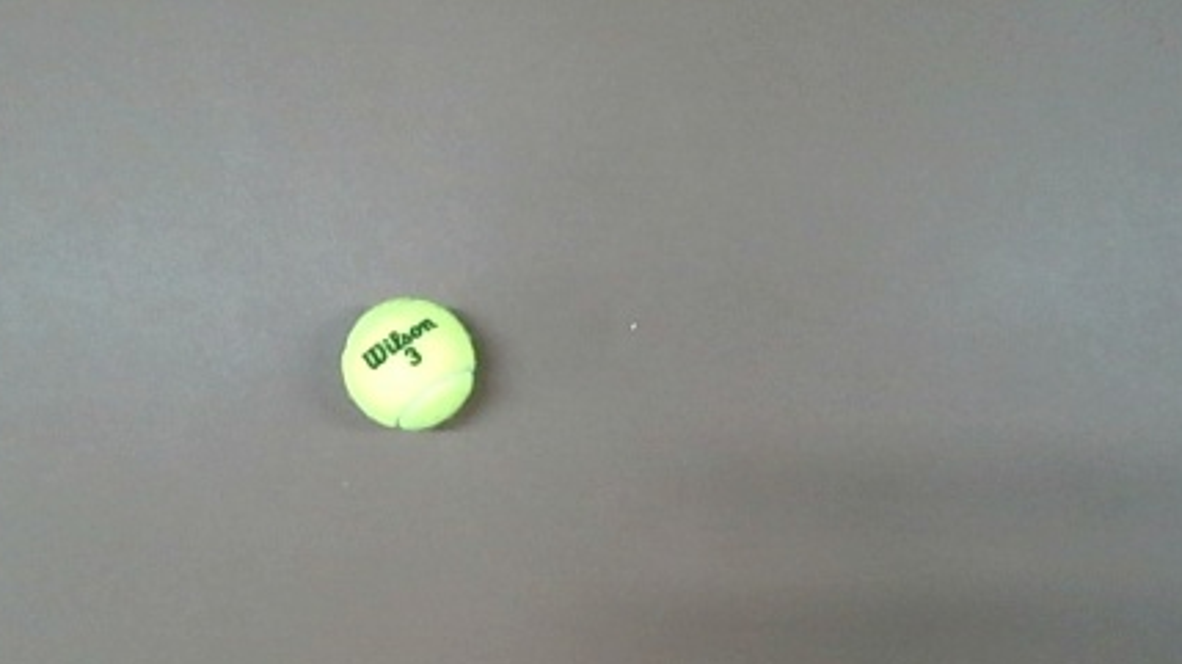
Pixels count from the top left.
the yellow-green tennis ball at pixel <409, 365> width, estimated (metres): 0.069
measured depth of the yellow-green tennis ball at pixel <409, 365> (metres): 0.533
